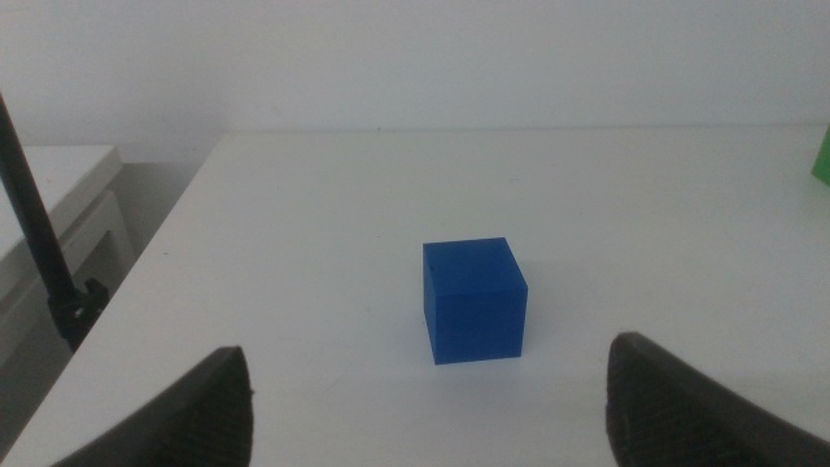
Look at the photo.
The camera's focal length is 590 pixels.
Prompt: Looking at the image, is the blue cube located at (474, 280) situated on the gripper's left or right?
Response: I'd say right.

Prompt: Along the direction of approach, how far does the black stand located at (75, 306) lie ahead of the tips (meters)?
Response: About 0.315 meters.

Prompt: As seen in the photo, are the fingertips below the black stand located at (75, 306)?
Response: Yes.

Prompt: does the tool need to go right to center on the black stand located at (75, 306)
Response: No.

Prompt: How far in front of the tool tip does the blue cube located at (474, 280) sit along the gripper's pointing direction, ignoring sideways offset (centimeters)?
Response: Close to 18.6 centimeters.

